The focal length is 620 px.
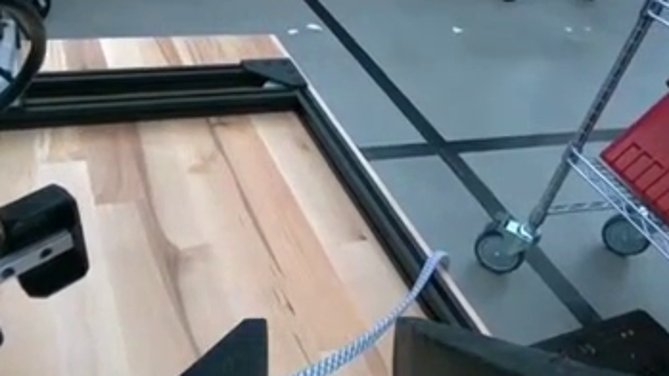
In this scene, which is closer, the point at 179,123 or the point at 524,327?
the point at 179,123

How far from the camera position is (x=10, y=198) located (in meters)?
0.494

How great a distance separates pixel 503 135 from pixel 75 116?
1.884 meters

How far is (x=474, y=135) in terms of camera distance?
2.233 meters

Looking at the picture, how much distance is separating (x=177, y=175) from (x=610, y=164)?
1101 millimetres

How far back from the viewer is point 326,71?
237.9cm

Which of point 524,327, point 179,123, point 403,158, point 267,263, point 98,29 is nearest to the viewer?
point 267,263

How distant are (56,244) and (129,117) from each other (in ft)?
1.135

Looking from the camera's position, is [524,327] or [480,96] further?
[480,96]

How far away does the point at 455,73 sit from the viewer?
2.596 metres

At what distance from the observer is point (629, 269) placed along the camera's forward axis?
5.875 feet

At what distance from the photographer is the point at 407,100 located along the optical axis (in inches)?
91.61

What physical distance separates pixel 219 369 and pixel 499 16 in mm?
3329

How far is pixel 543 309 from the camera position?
1.593m

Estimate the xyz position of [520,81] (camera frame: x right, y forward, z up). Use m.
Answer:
(0.743, 2.646, 0.426)

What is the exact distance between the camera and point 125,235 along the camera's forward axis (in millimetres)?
490

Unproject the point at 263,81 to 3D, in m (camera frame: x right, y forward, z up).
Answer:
(-0.080, 0.693, 0.117)
